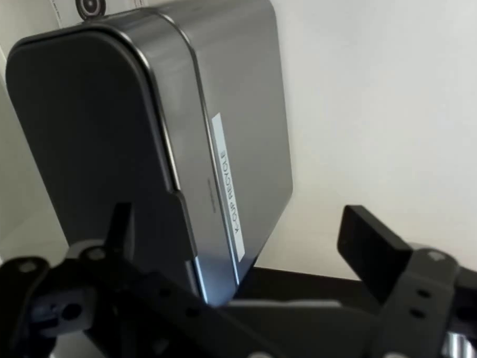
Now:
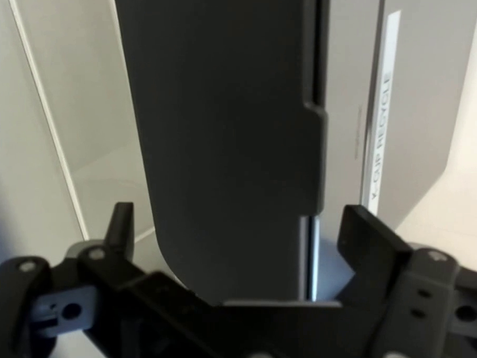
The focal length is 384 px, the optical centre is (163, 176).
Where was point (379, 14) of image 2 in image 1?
[204, 121]
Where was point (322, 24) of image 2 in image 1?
[167, 142]
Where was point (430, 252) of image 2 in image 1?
on the gripper
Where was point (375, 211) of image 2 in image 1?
[239, 240]
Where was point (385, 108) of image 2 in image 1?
[227, 172]
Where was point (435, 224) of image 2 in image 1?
[296, 233]
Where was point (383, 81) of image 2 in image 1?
[221, 156]
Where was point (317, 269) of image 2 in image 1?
[202, 294]
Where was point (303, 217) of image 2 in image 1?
[187, 262]
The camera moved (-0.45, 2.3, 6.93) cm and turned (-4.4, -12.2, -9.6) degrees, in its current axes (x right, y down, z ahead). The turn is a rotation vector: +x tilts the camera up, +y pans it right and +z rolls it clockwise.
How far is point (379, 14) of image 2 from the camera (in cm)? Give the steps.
Same point in image 1: (204, 121)
Lens distortion: small
Without the rotation = (204, 121) rotated by (4.4, 12.2, 9.6) degrees = (303, 102)
Shift in y = 102 - 14 = 88 px
Pixels from centre = 102 - 176 = -74 px
Depth = (focal length * move down - pixels from centre * move ahead) / shift = (384 * 2.3 - (-74) * 6.93) / 88 = (883.2 - (-512.82)) / 88 = 1396.02 / 88 = 15.9 cm
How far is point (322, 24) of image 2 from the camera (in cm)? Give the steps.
Same point in image 1: (167, 142)
Lens distortion: small
Without the rotation = (167, 142) rotated by (4.4, 12.2, 9.6) degrees = (259, 119)
Shift in y = 119 - 24 = 95 px
Pixels from centre = 119 - 176 = -57 px
Depth = (focal length * move down - pixels from centre * move ahead) / shift = (384 * 2.3 - (-57) * 6.93) / 95 = (883.2 - (-395.01)) / 95 = 1278.21 / 95 = 13.5 cm
